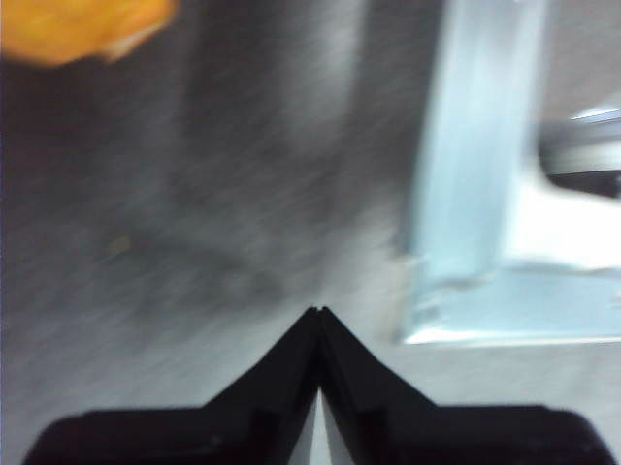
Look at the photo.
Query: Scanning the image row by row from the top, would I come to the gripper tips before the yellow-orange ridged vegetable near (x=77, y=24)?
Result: no
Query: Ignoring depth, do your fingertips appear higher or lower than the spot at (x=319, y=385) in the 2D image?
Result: higher
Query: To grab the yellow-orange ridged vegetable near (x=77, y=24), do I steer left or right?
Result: left
